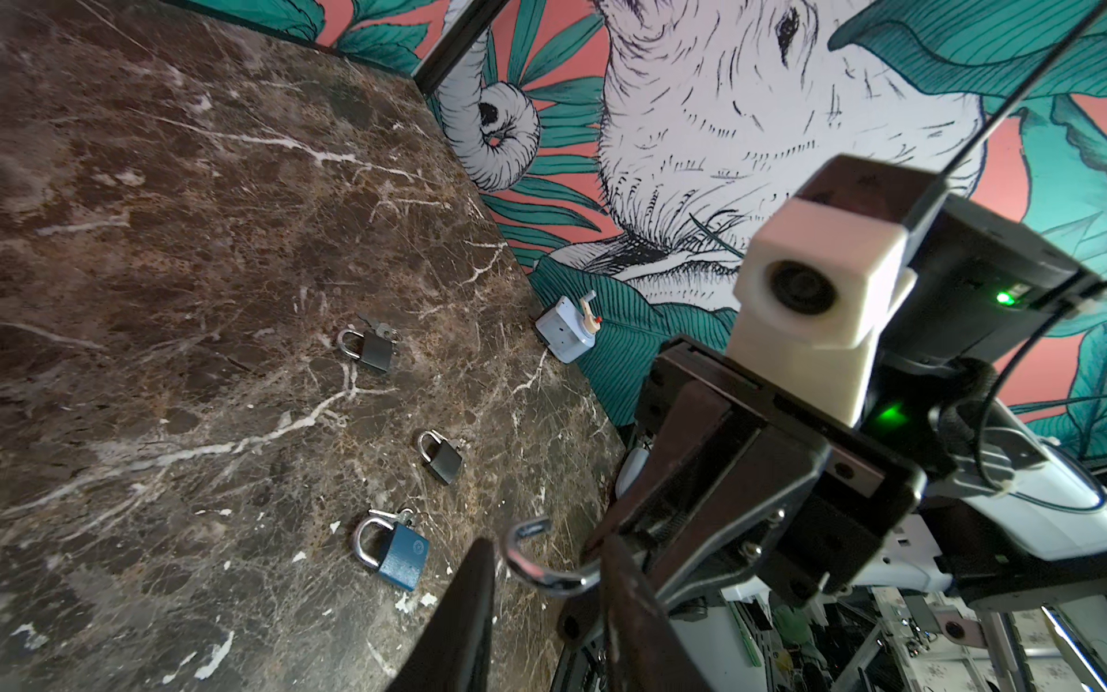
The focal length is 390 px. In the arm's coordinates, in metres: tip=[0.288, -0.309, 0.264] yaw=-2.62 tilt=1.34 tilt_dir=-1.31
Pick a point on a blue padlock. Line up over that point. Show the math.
Blue padlock: at (405, 546)
Spot straight below the gripper: (200, 657)
Offset right in the picture ≈ 0.102 m
Offset up in the picture ≈ 0.072 m
Picture right, in the arm's axes = (cos(yaw), sin(yaw)) = (cos(-2.62), sin(-2.62)) = (-0.867, -0.498)
Picture up, in the arm's axes = (-sin(yaw), cos(yaw)) = (0.498, -0.867)
Move = offset right · picture right + offset up · picture up = 0.102 · (-0.867, -0.498) + 0.072 · (0.498, -0.867) = (-0.053, -0.113) m
Goal = tip + move = (0.288, -0.309) + (-0.053, -0.113) = (0.235, -0.422) m
Distance to move = √((-0.053)² + (-0.113)²) = 0.125 m
Lined up already (within 0.02 m)? 0.125 ≥ 0.02, so no
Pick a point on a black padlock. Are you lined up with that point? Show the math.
Black padlock: at (444, 462)
Spot straight below the gripper: (200, 657)
Offset right in the picture ≈ 0.127 m
Offset up in the picture ≈ 0.147 m
Picture right, in the arm's axes = (cos(yaw), sin(yaw)) = (cos(-2.62), sin(-2.62)) = (-0.867, -0.498)
Picture up, in the arm's axes = (-sin(yaw), cos(yaw)) = (0.498, -0.867)
Move = offset right · picture right + offset up · picture up = 0.127 · (-0.867, -0.498) + 0.147 · (0.498, -0.867) = (-0.037, -0.191) m
Goal = tip + move = (0.288, -0.309) + (-0.037, -0.191) = (0.251, -0.500) m
Distance to move = √((-0.037)² + (-0.191)²) = 0.195 m
Lined up (within 0.02 m)? 0.195 ≥ 0.02, so no
